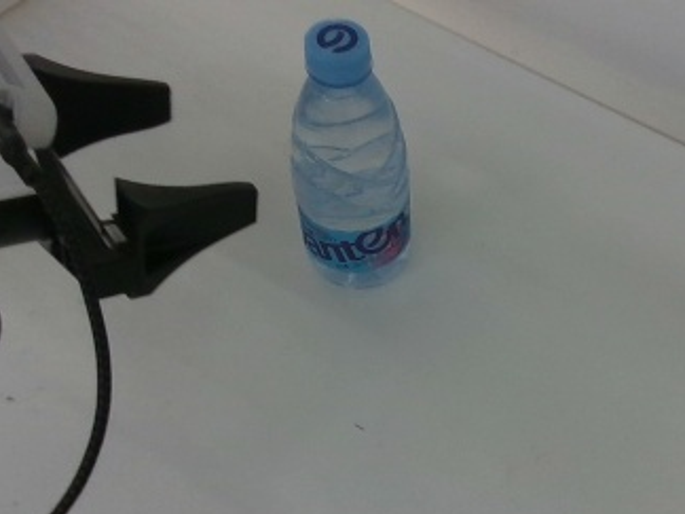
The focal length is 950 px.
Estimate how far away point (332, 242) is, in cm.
55.8
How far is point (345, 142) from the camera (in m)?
0.50
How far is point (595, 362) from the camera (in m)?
0.58
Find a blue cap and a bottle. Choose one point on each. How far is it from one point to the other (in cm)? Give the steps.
Blue cap: at (335, 39), depth ≈ 47.1 cm
Bottle: at (349, 155), depth ≈ 50.8 cm
Gap in the image plane ≈ 4.8 cm
Depth gap = 50.8 - 47.1 = 3.7 cm
Total distance = sqrt(gap in the image plane^2 + depth gap^2) = sqrt(4.8^2 + 3.7^2) = 6.1 cm
